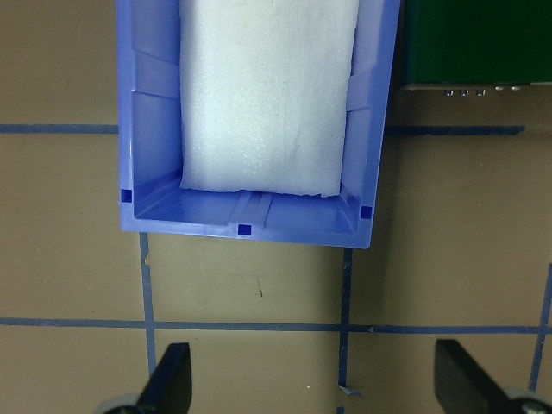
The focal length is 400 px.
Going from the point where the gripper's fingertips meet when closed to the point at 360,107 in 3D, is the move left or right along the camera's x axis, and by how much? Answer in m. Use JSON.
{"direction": "right", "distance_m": 0.056}

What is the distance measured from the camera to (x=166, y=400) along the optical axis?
11.6 cm

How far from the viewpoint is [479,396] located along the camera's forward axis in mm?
112

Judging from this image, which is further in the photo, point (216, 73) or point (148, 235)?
point (148, 235)

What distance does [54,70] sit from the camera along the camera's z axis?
424 millimetres

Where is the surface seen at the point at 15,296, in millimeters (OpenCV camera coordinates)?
(-321, 107, 486)

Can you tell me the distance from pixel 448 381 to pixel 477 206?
0.362 metres

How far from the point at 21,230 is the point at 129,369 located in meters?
0.214

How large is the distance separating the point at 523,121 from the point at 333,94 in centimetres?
21.4

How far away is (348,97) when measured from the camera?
38.2 centimetres

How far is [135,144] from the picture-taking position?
1.024ft

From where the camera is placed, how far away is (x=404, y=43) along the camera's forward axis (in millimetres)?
359

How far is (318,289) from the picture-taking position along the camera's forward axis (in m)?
0.476

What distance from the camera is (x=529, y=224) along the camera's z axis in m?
0.454

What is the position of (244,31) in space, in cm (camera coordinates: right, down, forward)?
(-3.2, -16.7, 37.6)

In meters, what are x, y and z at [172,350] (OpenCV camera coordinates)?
(-0.036, 0.049, 0.138)

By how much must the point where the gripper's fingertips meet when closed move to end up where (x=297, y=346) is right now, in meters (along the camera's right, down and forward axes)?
(0.012, 0.113, 0.334)

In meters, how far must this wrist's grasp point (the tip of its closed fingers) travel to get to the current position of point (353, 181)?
0.212

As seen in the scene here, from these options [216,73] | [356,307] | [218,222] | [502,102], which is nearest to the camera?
[218,222]

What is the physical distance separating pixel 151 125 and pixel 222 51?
10.6 centimetres

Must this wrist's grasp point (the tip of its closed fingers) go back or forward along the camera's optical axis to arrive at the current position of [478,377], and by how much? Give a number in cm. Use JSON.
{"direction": "back", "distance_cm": 4.3}

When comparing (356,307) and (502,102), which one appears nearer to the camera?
(502,102)

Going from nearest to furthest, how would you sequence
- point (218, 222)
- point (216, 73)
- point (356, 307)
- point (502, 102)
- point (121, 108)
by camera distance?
point (121, 108) → point (218, 222) → point (216, 73) → point (502, 102) → point (356, 307)

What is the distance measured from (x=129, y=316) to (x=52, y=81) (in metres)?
0.282

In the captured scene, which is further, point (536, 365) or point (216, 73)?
point (536, 365)

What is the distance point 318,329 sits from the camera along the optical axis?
0.489 metres

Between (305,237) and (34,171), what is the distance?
1.088 feet
